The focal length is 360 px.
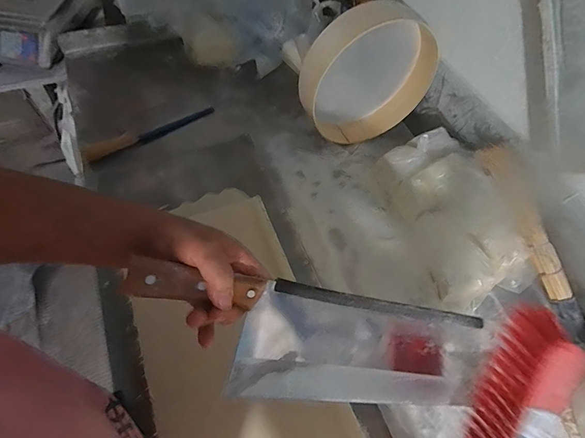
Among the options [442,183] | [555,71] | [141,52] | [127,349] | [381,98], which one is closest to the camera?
[555,71]

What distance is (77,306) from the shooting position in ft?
4.610

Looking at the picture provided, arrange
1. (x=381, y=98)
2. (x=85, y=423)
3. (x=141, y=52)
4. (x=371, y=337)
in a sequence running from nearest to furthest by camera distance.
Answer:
(x=85, y=423), (x=371, y=337), (x=381, y=98), (x=141, y=52)

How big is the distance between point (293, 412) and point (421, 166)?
1.764 ft

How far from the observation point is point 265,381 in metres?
0.337

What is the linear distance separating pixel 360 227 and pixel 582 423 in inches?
19.01

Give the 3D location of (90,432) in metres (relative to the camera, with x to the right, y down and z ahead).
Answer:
(-0.158, 0.166, 0.277)

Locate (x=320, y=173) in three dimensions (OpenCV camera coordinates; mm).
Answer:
(66, -109, 845)

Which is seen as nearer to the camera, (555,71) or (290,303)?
(290,303)

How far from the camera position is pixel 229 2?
3.435 feet

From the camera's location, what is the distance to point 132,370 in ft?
1.901

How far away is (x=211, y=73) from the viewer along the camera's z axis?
3.423ft

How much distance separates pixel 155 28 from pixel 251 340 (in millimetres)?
981

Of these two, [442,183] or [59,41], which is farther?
[59,41]

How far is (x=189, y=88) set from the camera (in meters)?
1.028

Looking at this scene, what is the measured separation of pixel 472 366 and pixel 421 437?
8.56 inches

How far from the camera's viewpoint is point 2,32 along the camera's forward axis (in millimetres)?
910

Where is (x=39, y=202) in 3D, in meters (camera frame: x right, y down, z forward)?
(-0.224, -0.014, 0.314)

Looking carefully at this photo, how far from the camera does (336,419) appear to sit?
1.510 feet

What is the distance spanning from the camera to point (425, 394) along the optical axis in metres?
0.416

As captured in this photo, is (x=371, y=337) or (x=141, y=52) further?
(x=141, y=52)

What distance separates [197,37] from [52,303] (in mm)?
1155

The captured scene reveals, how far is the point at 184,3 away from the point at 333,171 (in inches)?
26.16
